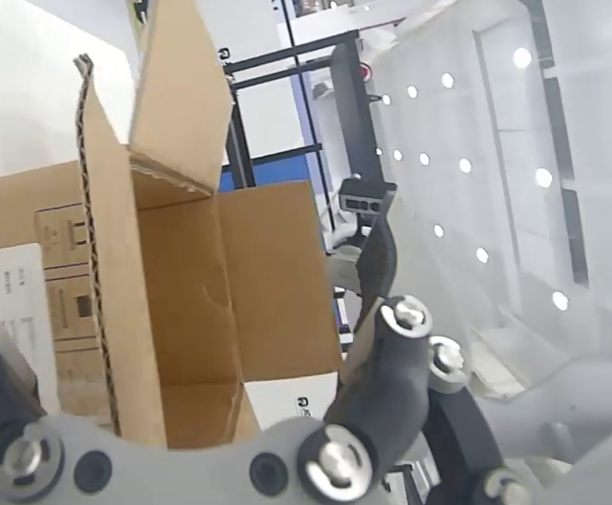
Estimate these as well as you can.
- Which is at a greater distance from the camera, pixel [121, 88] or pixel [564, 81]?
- Probably pixel [564, 81].
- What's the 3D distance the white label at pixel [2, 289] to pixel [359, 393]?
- Roughly 6.2 inches in a straight line.
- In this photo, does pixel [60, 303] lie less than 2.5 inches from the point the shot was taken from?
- No.
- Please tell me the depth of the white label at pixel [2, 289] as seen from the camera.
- About 6.2 inches.
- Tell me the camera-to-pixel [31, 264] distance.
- Its depth is about 6.1 inches.
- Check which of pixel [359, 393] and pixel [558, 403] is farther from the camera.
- Pixel [558, 403].
